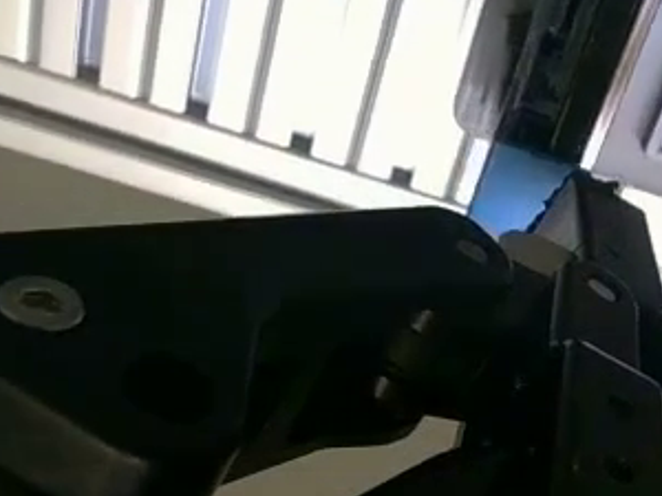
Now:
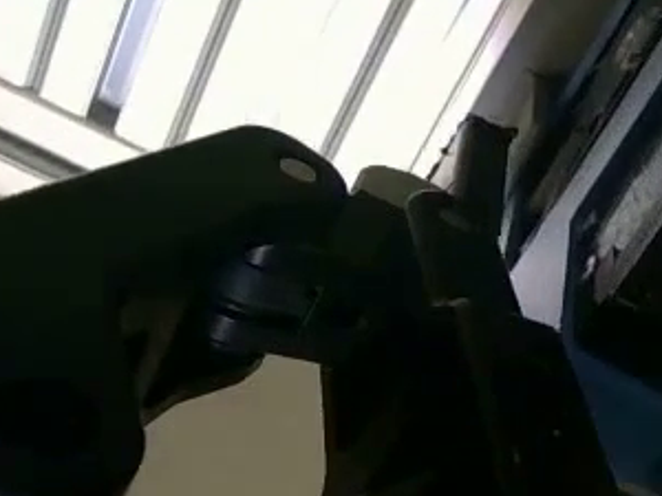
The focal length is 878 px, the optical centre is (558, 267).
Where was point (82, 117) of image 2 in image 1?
[181, 114]
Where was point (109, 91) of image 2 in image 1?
[198, 92]
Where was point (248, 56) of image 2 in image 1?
[296, 40]
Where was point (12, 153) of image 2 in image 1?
[136, 147]
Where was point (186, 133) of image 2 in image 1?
[260, 108]
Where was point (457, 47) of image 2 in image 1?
[450, 3]
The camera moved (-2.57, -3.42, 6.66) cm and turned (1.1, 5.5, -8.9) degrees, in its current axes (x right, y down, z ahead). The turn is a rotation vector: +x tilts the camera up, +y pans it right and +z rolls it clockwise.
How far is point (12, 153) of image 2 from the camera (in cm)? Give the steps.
Same point in image 1: (136, 147)
Lens distortion: too large to triangulate
Depth by eye: about 25.8 cm
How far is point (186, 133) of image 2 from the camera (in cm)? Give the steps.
Same point in image 1: (260, 108)
Lens distortion: small
Without the rotation = (260, 108) rotated by (-1.1, -5.5, 8.9) degrees = (193, 68)
Shift in y = 68 - 133 = -65 px
Pixels from centre = 68 - 267 = -199 px
Depth = (focal length * move down - pixels from centre * move ahead) / shift = (878 * (-3.42) - (-199) * 6.66) / (-65) = (-3002.76 - (-1325.34)) / (-65) = -1677.42 / (-65) = 25.8 cm
